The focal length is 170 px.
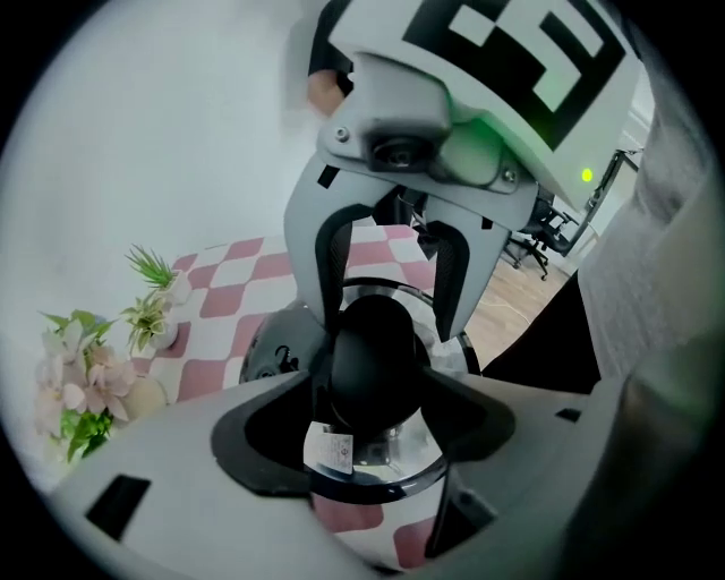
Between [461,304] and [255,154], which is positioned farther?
[255,154]

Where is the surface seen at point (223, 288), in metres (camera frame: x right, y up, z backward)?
(-0.242, -0.003, -0.247)

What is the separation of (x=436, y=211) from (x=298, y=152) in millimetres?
593

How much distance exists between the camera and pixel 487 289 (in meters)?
1.208

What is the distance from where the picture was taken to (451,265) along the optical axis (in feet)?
0.353

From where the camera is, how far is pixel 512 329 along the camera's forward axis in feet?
3.268

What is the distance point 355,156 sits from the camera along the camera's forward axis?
6.7 centimetres

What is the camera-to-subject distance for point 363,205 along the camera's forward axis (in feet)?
0.285

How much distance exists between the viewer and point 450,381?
0.064 metres

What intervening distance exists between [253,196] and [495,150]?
22.60 inches

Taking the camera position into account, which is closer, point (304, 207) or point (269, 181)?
point (304, 207)

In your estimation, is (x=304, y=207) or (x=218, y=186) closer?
(x=304, y=207)

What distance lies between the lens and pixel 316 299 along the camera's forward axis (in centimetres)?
11.8

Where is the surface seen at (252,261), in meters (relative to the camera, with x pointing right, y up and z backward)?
(-0.211, 0.048, -0.288)

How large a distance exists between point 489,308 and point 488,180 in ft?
4.522

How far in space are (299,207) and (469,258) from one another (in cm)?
10.7

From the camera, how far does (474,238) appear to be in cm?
8.6
